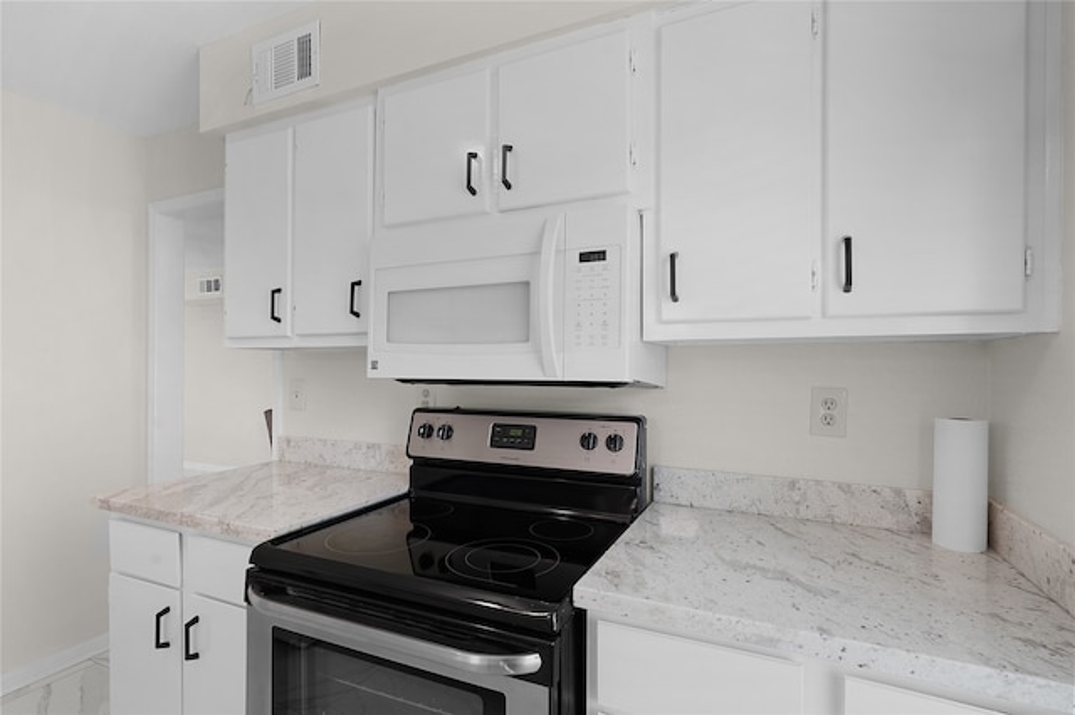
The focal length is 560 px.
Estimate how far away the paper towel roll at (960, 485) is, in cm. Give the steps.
Edges: (961, 418), (959, 552)
Real span ≈ 29.1 cm
Apparent span = √((961 − 959)² + (552 − 418)²) = 134 px
Depth = focal length × real span / apparent span = 560 × 29.1 / 134 = 121.6 cm
